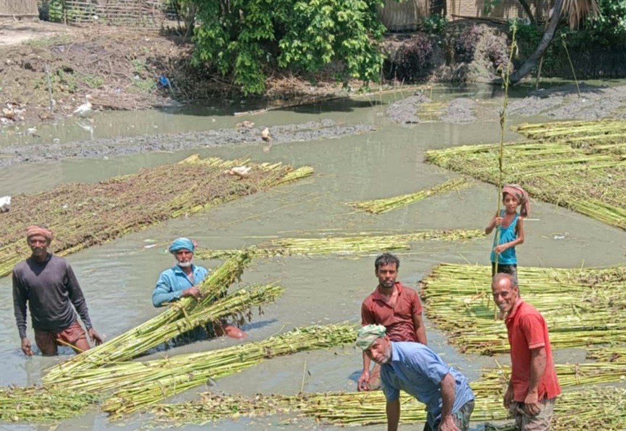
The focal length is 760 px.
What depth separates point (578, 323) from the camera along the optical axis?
6.66 metres

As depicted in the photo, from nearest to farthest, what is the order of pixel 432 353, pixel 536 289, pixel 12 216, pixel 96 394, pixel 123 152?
pixel 432 353, pixel 96 394, pixel 536 289, pixel 12 216, pixel 123 152

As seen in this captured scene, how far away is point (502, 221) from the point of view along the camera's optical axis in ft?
24.3

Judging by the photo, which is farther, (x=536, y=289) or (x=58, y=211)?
(x=58, y=211)

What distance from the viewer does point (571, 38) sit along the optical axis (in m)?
24.9

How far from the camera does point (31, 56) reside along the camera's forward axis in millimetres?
21297

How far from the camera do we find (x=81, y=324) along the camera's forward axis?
7.98 meters

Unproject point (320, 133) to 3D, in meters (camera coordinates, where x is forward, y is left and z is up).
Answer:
(17.05, -0.18, 1.85)

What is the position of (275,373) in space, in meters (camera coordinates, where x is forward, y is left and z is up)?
(6.53, 0.32, -1.36)

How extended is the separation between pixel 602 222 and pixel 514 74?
14.1 metres

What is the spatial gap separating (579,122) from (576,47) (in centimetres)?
996

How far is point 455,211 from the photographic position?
441 inches

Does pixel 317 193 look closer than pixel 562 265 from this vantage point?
No

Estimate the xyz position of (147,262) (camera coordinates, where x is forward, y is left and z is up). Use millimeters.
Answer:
(9750, 2125, -601)

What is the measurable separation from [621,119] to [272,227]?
31.5 ft

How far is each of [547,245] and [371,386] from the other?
4644 mm

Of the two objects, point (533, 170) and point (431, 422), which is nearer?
point (431, 422)

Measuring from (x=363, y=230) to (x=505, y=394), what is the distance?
582 centimetres

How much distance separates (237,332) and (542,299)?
292 cm

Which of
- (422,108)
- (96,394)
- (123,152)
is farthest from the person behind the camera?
(422,108)

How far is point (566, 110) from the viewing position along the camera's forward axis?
18.4 meters

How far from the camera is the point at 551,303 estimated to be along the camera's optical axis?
7105 mm

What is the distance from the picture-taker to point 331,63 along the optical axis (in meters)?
21.6
